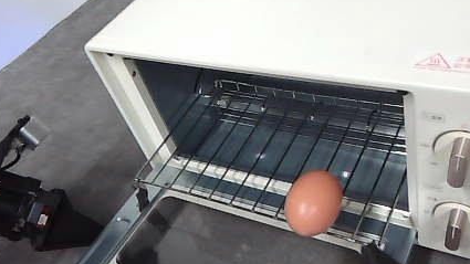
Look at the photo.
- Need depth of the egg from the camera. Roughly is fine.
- 42 cm.
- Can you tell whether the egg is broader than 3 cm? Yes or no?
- Yes.
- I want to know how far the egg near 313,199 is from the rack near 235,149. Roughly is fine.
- 18 cm.
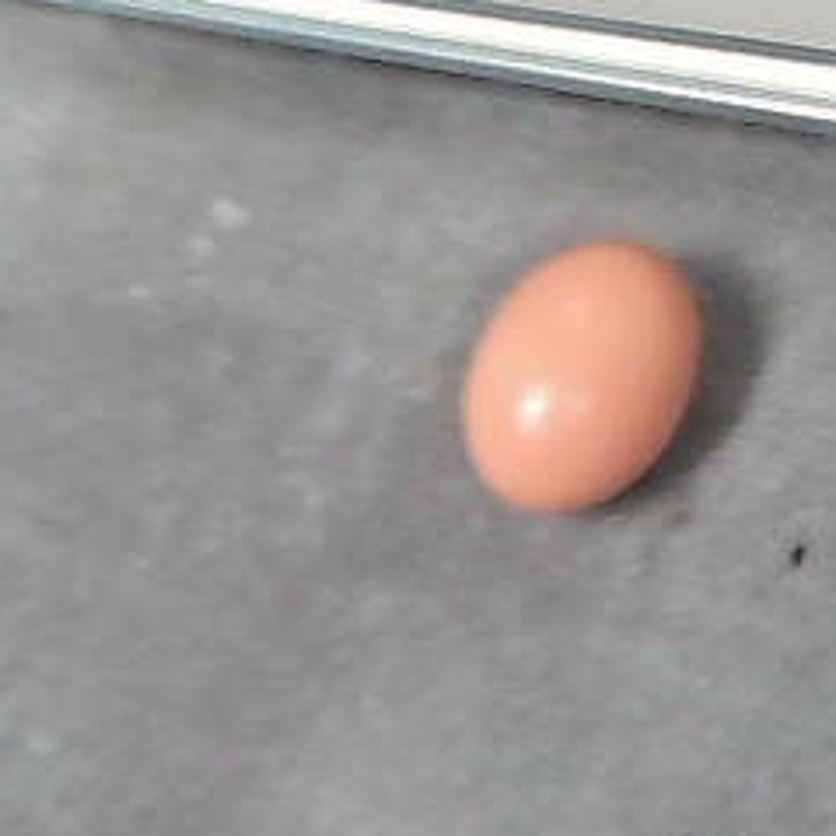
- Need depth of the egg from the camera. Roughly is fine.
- 31 cm.
